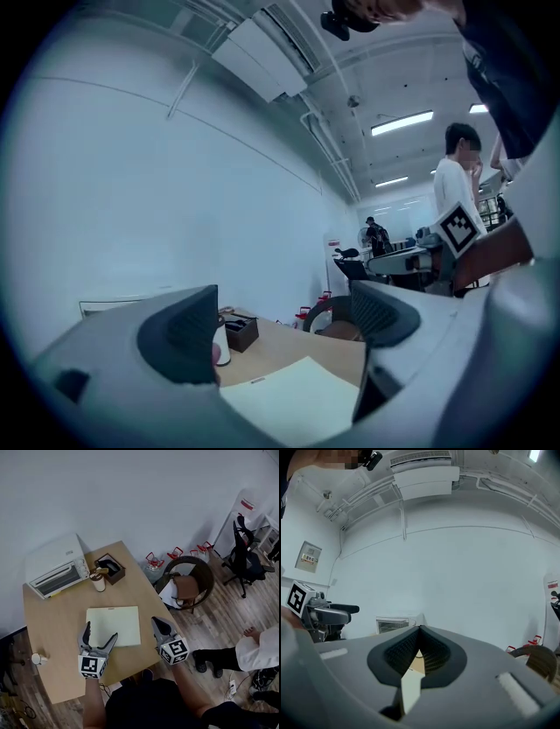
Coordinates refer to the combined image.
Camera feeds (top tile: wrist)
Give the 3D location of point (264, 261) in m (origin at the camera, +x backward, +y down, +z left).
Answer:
(-1.155, 0.352, 0.176)

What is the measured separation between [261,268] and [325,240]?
1.584 m

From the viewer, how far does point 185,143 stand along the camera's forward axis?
721mm

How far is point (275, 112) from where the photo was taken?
1.825 meters

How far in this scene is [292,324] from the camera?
1294 mm

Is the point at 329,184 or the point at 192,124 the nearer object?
the point at 192,124

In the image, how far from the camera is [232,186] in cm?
101.2

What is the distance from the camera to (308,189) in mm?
2228

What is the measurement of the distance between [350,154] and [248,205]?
4.115 m

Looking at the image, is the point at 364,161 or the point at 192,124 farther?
the point at 364,161

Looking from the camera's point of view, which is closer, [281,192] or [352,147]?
[281,192]

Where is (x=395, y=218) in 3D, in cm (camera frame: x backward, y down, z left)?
(-429.7, -15.3, -438.9)

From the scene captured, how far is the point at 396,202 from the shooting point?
426.8 cm

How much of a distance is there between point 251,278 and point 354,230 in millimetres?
5210

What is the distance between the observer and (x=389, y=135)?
8.196 feet

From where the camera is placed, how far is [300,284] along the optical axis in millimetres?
1560

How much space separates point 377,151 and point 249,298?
464.5 centimetres
